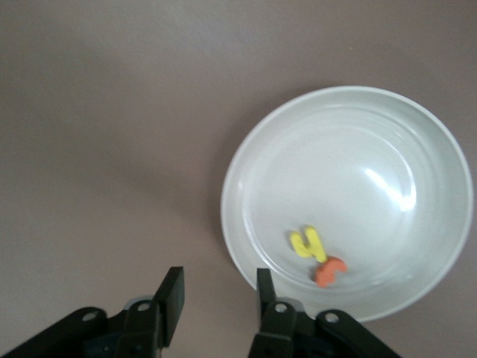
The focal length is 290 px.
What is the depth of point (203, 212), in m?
0.268
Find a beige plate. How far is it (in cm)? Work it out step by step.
Location: (350, 171)
Opposite edges: (238, 149), (459, 254)
Span in pixels = sqrt((459 - 238)**2 + (254 - 149)**2) = 245 px
True span ~ 19.9 cm
Distance = focal length * true span / span in pixels = 290 * 19.9 / 245 = 23.6 cm
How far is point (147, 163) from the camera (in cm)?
26.3
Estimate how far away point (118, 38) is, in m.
0.245
